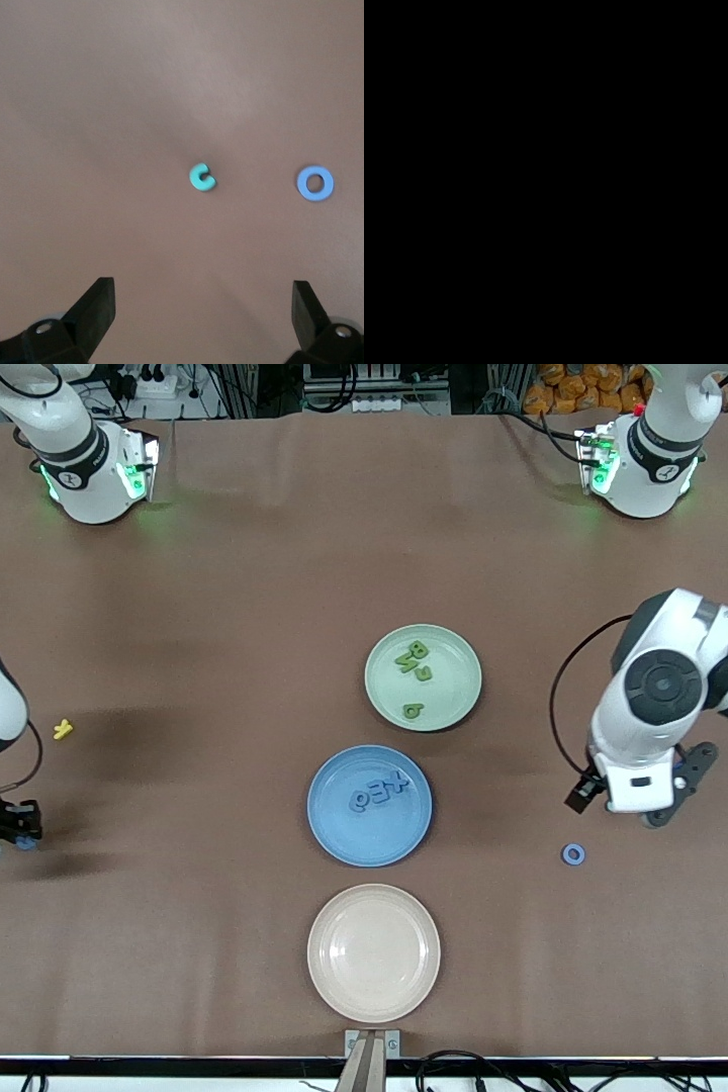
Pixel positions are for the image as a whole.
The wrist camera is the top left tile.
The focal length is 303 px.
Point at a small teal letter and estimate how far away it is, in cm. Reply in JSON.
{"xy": [202, 177], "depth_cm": 30.3}
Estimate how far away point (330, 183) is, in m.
0.280
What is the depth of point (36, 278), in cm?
33.6
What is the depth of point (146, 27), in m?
0.306
